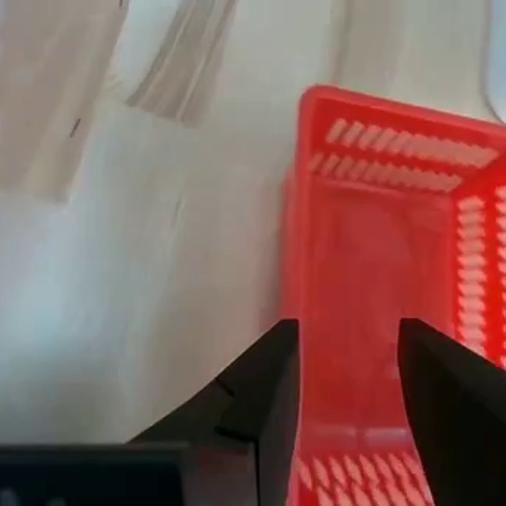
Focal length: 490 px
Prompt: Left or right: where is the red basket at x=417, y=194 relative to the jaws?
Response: Right.

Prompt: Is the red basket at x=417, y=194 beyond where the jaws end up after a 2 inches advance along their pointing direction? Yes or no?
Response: Yes.

